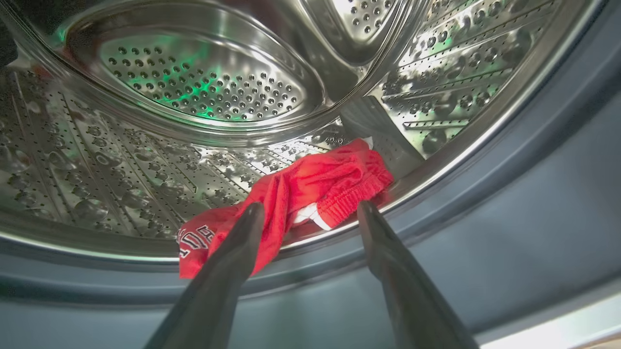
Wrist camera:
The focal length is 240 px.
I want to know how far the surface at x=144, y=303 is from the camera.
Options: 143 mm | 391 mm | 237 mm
143 mm
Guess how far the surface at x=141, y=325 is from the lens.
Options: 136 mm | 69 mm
136 mm
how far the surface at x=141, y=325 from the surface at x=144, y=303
12 mm
